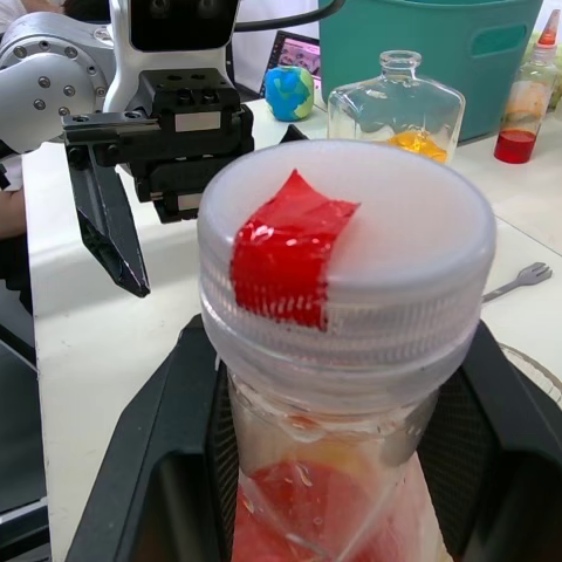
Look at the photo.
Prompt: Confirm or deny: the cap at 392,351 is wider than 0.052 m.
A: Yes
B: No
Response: B

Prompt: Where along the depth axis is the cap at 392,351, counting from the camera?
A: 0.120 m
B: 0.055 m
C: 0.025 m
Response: B

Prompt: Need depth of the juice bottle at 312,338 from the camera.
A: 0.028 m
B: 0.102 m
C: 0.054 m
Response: C

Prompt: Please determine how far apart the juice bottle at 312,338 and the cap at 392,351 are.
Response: 0.010 m

